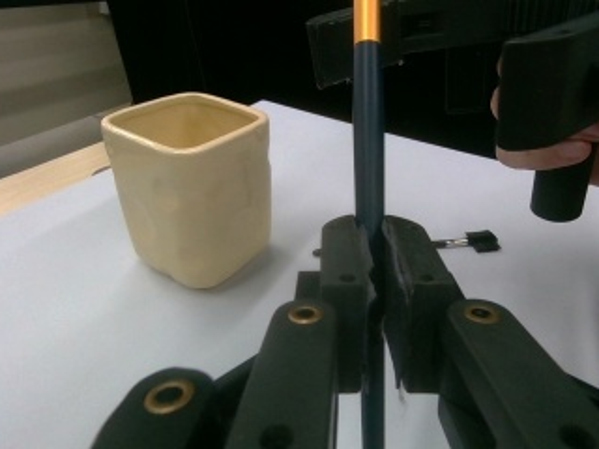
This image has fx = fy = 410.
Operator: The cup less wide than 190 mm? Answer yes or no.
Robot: yes
